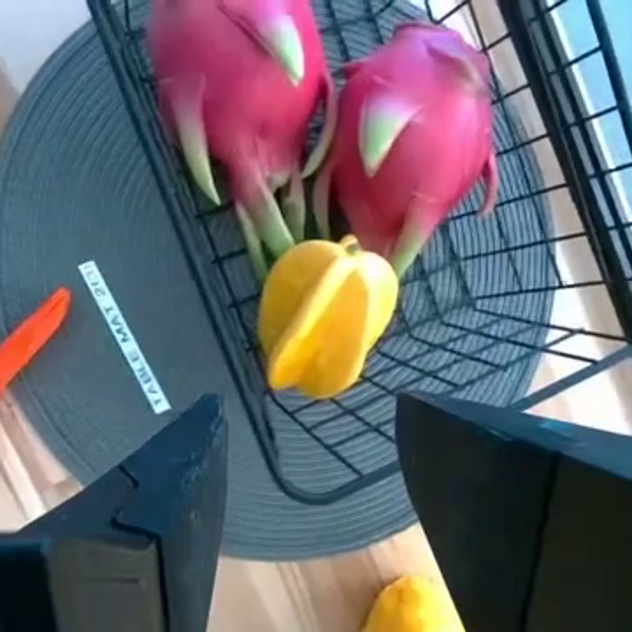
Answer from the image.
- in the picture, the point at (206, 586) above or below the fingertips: Below
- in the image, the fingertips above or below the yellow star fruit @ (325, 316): Below
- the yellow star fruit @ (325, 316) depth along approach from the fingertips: 17.4 centimeters
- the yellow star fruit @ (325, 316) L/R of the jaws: Right
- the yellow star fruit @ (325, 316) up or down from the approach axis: Down
